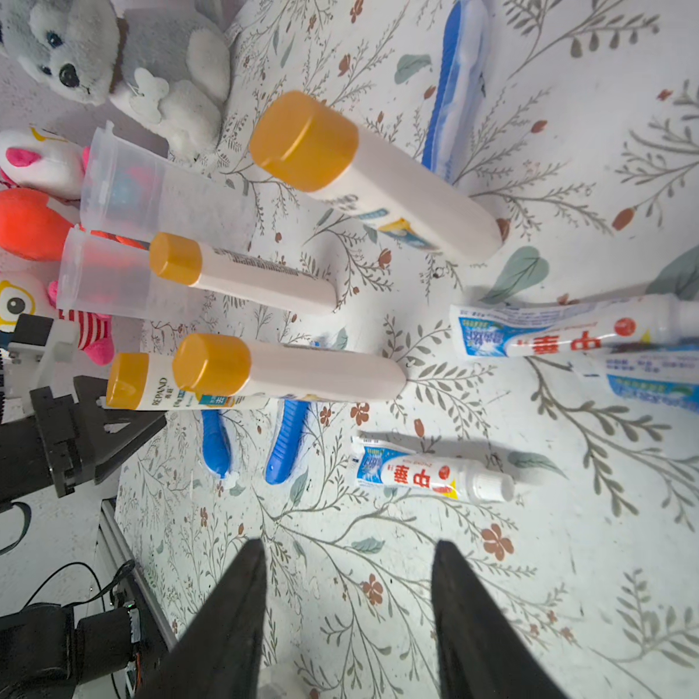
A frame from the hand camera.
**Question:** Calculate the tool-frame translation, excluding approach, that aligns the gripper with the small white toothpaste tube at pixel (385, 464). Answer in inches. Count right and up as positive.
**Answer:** [+0.7, -2.5]

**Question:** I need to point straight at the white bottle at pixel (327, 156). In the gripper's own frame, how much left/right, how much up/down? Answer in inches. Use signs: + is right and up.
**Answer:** [-0.3, +3.2]

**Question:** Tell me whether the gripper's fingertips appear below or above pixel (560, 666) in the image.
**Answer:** Above.

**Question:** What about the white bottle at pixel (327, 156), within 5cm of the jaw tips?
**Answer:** No.

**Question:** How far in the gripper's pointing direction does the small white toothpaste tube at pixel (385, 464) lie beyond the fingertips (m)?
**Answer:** 0.101

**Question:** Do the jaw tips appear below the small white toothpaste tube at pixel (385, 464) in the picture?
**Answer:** Yes.

